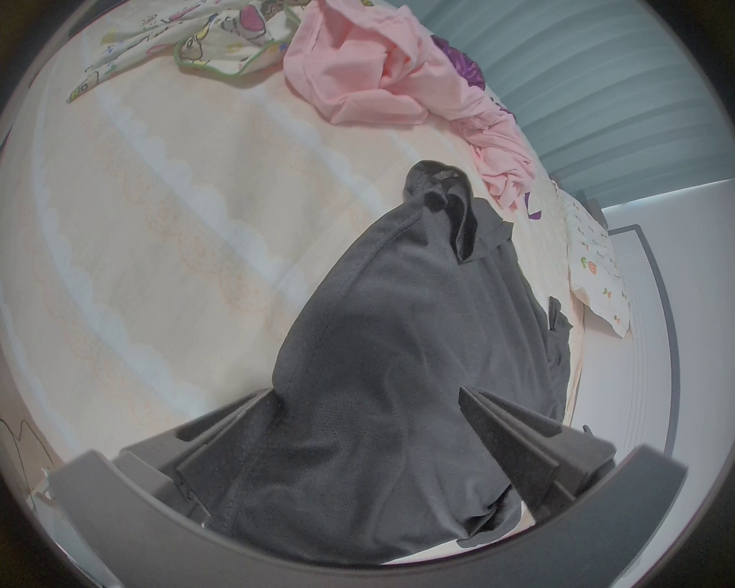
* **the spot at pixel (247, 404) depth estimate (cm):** 6.8
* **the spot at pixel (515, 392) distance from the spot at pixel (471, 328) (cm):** 14.2
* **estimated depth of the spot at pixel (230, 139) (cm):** 8.3
